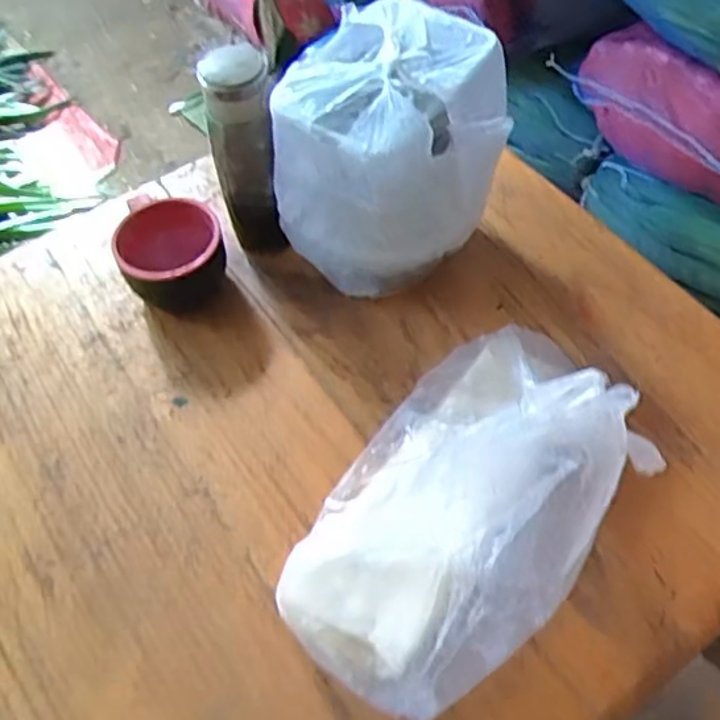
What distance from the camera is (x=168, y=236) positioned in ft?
2.21

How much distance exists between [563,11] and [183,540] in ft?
2.95

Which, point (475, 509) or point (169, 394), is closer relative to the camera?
point (475, 509)

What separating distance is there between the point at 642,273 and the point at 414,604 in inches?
16.39

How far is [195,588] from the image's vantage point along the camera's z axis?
561 millimetres

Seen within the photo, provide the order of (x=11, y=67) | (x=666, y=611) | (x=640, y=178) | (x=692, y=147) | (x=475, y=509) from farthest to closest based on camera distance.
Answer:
1. (x=11, y=67)
2. (x=640, y=178)
3. (x=692, y=147)
4. (x=666, y=611)
5. (x=475, y=509)

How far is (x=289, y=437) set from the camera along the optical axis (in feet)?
2.06

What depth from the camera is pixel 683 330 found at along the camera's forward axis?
26.72 inches

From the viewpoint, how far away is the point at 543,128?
1.13 m

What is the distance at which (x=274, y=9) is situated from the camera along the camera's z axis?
5.193 ft

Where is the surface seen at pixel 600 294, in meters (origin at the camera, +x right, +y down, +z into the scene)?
(0.224, -0.061, 0.697)

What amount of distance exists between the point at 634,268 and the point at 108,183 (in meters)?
1.22

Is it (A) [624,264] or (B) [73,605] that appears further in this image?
(A) [624,264]

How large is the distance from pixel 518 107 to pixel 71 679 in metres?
0.96

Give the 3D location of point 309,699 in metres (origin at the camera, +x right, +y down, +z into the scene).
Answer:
(-0.035, 0.235, 0.517)

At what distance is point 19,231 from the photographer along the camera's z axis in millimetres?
1497

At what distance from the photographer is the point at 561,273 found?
70.7cm

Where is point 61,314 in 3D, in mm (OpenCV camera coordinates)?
(-282, -43, 706)

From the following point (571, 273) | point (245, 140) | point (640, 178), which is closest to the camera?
point (245, 140)

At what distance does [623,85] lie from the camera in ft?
3.24

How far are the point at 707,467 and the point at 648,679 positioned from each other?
0.17 m

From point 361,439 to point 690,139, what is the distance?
629mm

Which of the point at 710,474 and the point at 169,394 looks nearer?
the point at 710,474
